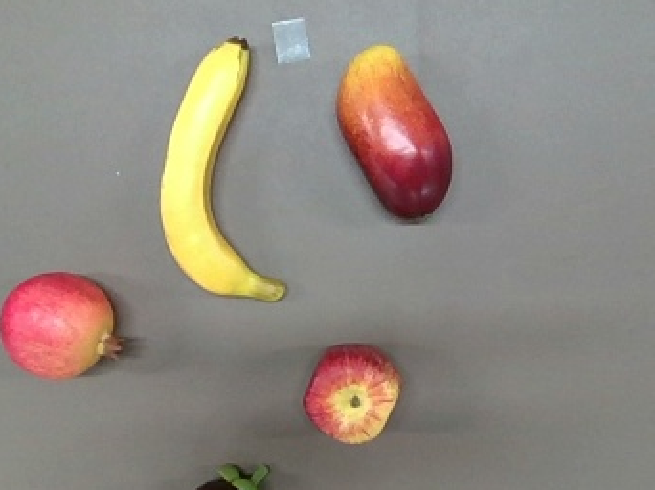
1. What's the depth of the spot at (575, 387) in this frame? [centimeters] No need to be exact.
56 centimeters
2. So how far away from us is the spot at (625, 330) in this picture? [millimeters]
559 millimeters
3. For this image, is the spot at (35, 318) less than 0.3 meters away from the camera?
No
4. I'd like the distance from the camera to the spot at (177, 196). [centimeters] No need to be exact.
53 centimeters
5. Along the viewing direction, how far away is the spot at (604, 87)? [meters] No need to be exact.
0.54 meters
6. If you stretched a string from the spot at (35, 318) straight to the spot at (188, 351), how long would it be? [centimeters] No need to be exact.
12 centimeters
